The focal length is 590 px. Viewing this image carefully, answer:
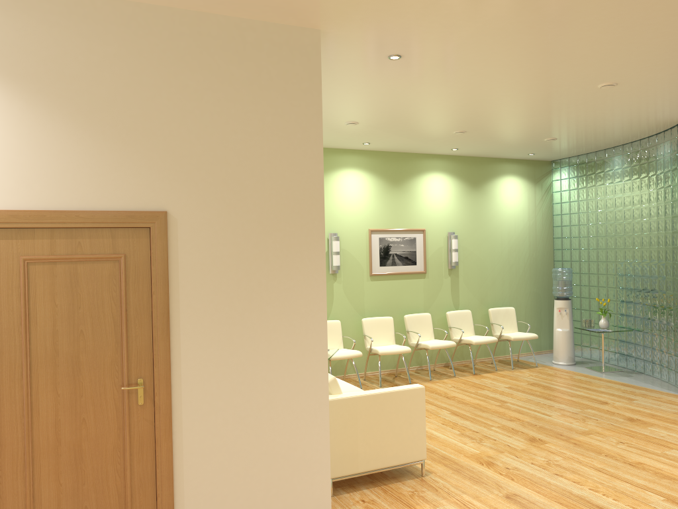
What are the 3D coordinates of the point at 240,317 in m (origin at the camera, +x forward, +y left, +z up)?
(3.71, 0.62, -0.40)

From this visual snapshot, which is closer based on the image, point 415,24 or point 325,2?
point 325,2

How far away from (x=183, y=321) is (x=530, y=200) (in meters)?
7.87

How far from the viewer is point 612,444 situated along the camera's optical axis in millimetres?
5479

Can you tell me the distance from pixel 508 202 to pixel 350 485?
6491 millimetres

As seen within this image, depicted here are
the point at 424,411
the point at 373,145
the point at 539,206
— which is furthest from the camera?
the point at 539,206

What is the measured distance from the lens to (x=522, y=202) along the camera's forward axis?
10000 mm

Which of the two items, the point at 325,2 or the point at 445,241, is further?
the point at 445,241

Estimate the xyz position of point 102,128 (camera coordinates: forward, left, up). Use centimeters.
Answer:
(337, 136, 72)

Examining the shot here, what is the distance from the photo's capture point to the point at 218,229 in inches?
144

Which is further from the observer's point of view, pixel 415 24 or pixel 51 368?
pixel 415 24

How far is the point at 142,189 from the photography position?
11.4 ft

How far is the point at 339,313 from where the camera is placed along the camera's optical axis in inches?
336

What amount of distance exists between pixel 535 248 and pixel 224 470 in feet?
25.6

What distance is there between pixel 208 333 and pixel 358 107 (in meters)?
3.37

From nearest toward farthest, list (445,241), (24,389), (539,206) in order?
(24,389) < (445,241) < (539,206)

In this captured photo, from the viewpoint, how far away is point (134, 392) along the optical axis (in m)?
3.45

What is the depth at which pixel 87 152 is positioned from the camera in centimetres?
334

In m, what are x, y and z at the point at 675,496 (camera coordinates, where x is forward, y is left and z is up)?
(4.32, -2.48, -1.78)

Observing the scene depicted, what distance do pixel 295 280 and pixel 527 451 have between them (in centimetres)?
296

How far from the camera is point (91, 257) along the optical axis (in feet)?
11.0

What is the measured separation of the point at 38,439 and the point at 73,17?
92.8 inches

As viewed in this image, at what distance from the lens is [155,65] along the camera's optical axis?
11.5 feet
